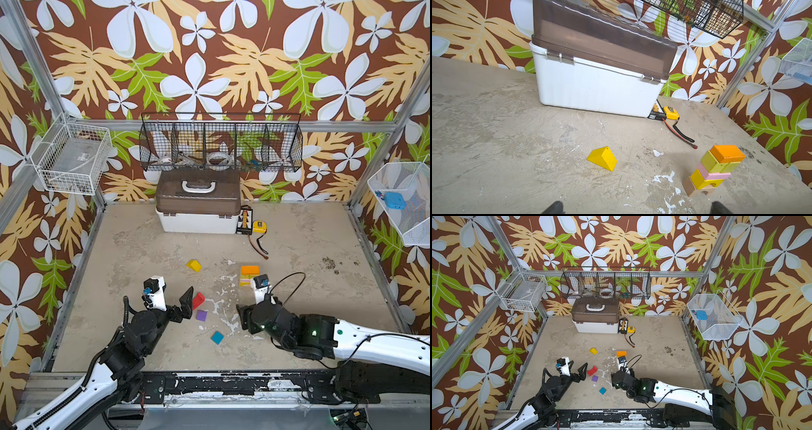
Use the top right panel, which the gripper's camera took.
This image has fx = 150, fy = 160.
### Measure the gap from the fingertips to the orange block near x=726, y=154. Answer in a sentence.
Measured from the fingertips, the orange block near x=726, y=154 is 22.8 cm away.

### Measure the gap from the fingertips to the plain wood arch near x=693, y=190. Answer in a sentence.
Measured from the fingertips, the plain wood arch near x=693, y=190 is 25.1 cm away.

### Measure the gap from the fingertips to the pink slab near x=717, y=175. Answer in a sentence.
Measured from the fingertips, the pink slab near x=717, y=175 is 24.7 cm away.

